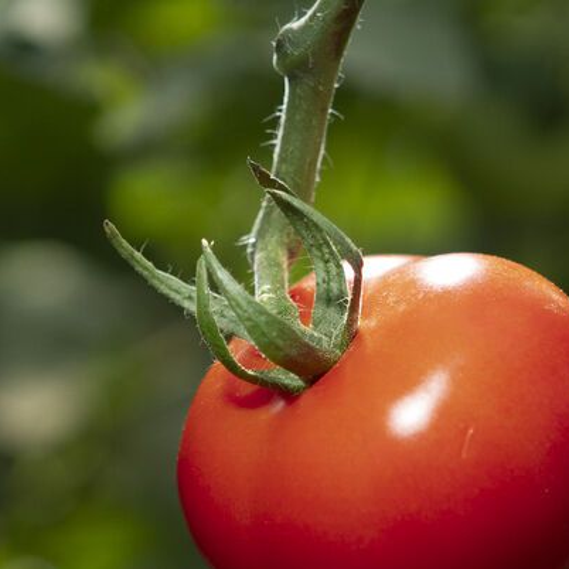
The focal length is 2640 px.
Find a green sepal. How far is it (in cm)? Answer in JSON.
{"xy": [324, 261], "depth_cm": 40.2}
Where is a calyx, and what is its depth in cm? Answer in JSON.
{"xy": [273, 303], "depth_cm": 40.2}
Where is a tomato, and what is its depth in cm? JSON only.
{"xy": [412, 467], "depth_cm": 39.3}
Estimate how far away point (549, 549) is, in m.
0.399
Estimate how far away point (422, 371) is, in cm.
39.8
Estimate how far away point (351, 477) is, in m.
0.394
